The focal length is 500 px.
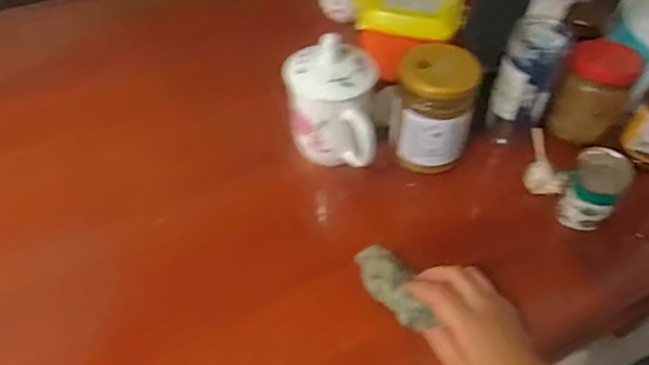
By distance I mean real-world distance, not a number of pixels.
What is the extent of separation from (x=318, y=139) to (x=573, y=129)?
292 millimetres

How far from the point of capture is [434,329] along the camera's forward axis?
39.4 centimetres

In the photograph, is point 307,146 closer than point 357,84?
No

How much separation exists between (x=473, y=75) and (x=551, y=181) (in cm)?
14.4

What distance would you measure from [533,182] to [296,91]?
0.270 m

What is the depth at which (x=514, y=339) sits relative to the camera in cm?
38.5

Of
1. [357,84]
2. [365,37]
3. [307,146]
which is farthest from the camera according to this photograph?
[365,37]

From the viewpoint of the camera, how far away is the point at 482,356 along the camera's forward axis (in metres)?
0.379

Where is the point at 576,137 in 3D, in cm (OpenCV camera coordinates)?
(29.0, -5.0, 55.3)

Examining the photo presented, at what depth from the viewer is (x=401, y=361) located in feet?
2.086

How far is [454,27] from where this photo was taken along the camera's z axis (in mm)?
578

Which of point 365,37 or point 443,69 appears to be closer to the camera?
point 443,69

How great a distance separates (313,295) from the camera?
0.649m

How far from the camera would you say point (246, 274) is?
63.5 cm

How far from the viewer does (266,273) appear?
2.113ft

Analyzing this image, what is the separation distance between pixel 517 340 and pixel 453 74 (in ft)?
0.833

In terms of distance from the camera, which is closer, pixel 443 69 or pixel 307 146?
pixel 443 69

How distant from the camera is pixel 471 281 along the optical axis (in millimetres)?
408

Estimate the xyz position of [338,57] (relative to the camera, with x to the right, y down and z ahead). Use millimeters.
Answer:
(16, -115, 477)

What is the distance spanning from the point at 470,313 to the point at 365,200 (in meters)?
0.309

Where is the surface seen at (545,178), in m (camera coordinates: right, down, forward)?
(0.238, -0.003, 0.515)

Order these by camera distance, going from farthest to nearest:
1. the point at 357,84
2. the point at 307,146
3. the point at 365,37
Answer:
1. the point at 365,37
2. the point at 307,146
3. the point at 357,84

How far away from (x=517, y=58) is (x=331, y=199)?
30.2cm
